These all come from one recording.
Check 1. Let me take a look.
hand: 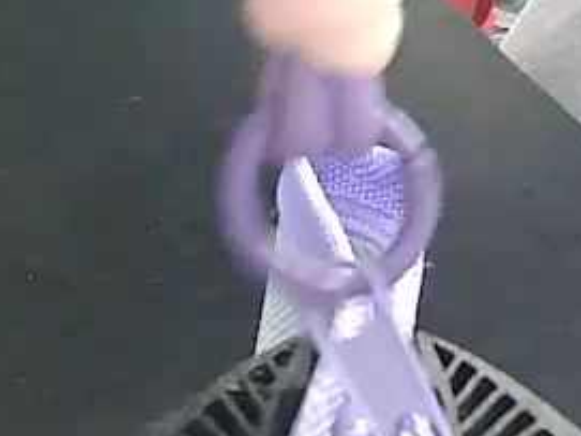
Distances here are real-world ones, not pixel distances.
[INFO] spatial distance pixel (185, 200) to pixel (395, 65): 8.1 inches
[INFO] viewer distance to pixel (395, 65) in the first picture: 24.7 inches
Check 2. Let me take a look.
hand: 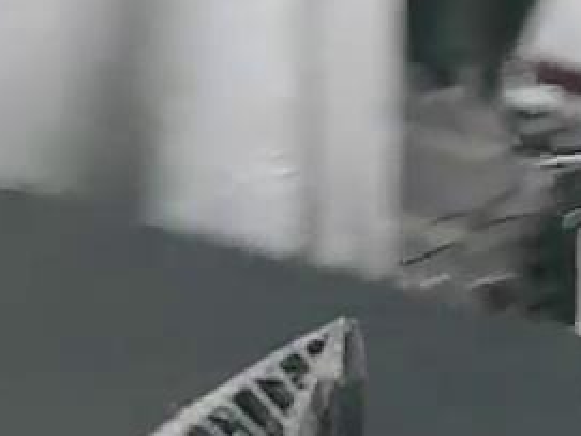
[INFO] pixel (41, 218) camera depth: 22.3 inches
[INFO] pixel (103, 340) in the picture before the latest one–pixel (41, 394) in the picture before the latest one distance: 1.4 inches
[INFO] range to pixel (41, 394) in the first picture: 15.3 inches
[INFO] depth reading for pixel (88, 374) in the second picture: 19.6 inches
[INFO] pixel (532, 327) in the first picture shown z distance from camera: 18.2 inches
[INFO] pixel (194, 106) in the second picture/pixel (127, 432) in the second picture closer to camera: pixel (127, 432) in the second picture
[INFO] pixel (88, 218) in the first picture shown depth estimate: 18.4 inches
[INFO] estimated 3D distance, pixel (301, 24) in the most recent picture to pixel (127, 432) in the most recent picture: 14.0 inches
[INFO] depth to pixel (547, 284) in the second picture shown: 59.8 inches
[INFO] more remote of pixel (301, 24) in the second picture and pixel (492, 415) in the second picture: pixel (301, 24) in the second picture
